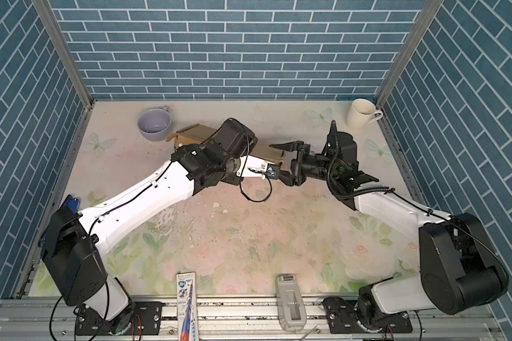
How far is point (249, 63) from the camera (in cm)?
114.3
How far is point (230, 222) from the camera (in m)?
0.917
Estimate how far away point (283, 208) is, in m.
0.945
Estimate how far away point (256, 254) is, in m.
0.854
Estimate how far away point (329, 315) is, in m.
0.750
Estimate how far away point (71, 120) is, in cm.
116.8
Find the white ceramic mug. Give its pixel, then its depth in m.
(361, 112), 1.092 m
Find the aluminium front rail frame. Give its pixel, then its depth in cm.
(240, 334), 73.6 cm
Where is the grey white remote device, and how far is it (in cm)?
(292, 314), 71.9 cm
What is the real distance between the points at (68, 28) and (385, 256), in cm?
120.6
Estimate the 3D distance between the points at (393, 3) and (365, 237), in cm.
72.8
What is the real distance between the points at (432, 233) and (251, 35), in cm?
79.1
